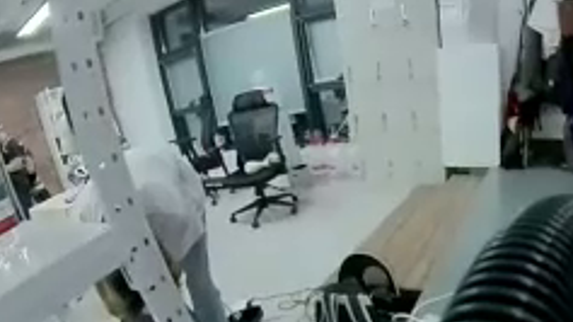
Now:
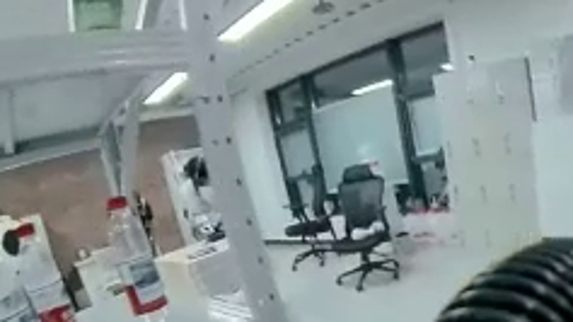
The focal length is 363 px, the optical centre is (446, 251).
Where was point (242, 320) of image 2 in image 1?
[99, 232]
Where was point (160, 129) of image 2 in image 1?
[35, 65]
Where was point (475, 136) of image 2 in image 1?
[377, 60]
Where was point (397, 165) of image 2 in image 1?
[294, 94]
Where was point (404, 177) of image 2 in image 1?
[301, 107]
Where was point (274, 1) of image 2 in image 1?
out of view
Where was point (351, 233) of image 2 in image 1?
[244, 166]
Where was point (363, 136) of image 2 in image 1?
[257, 62]
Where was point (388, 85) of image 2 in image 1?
[285, 9]
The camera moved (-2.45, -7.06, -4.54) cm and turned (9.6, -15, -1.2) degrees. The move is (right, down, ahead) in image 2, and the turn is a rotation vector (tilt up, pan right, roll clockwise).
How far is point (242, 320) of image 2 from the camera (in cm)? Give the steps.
In image 1: (99, 232)
Lens distortion: too large to triangulate
Estimated depth: about 51.0 cm
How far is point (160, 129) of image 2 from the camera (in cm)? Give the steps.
In image 1: (35, 65)
Lens distortion: too large to triangulate
Estimated depth: about 432.6 cm
